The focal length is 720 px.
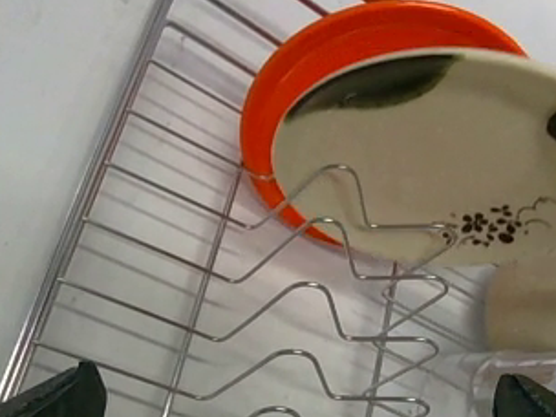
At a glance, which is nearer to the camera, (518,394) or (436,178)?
(518,394)

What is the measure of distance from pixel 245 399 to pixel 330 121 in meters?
0.149

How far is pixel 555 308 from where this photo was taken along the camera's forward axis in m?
0.402

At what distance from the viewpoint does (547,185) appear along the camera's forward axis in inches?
12.60

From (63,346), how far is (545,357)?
23.5 centimetres

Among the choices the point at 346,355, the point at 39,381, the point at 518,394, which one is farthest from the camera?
the point at 346,355

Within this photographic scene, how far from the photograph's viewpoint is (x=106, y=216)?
0.356 m

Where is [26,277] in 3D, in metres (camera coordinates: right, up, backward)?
(-0.112, -0.031, -0.326)

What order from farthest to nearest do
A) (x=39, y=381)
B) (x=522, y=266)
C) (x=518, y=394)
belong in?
(x=522, y=266) > (x=39, y=381) > (x=518, y=394)

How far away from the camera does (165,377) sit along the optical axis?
0.344 metres

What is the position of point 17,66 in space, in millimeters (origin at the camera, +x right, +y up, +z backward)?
(-123, 66, -357)

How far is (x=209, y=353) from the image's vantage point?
36.0 centimetres

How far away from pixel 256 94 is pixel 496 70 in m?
0.117

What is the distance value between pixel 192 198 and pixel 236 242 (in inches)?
1.29

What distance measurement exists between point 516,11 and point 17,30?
404 mm

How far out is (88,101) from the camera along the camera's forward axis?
370 mm

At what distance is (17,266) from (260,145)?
128mm

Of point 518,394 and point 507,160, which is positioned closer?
point 518,394

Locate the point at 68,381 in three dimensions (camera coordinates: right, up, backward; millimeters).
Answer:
(-39, -32, -134)

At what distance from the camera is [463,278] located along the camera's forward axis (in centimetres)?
47.0

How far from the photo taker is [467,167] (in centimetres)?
32.7

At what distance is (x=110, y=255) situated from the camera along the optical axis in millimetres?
350
